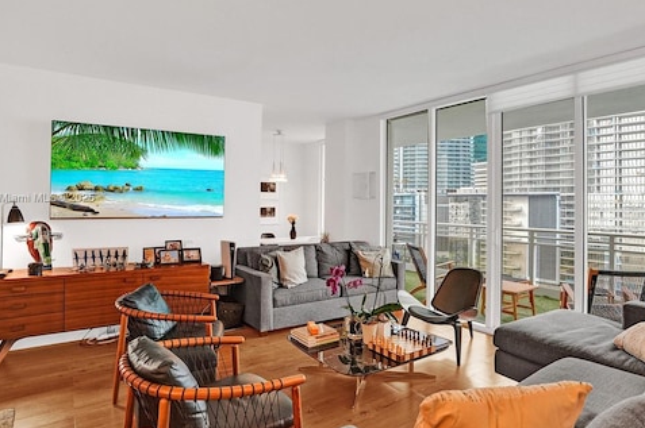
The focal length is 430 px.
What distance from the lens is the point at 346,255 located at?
5550mm

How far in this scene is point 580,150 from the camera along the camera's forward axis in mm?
3690

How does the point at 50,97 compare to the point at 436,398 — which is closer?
the point at 436,398

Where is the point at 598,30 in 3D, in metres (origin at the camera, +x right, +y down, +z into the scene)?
(1.96, -1.31, 2.85)

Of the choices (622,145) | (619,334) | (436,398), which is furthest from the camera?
(622,145)

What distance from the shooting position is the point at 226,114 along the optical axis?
5139 mm

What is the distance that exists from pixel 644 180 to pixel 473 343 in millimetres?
2083

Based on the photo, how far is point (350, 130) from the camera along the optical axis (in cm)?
644

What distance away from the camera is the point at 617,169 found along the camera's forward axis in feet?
11.4

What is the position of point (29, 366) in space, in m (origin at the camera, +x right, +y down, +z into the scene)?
(-2.37, 1.23, 3.71)

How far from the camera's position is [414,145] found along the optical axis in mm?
5525

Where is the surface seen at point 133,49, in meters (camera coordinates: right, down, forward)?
(-1.51, -1.33, 3.51)

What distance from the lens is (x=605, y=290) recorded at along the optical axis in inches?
136

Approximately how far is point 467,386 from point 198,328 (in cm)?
198

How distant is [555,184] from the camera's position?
155 inches

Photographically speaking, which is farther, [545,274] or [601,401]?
[545,274]

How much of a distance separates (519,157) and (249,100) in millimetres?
3174

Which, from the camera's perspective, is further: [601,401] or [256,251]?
[256,251]

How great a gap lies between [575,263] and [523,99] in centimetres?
167

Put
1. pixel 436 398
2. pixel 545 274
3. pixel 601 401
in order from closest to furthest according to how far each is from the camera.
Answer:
1. pixel 436 398
2. pixel 601 401
3. pixel 545 274

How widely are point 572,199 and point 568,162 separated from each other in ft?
1.14

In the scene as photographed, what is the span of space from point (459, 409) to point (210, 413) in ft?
4.21

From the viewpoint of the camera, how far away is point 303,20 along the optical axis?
287 cm
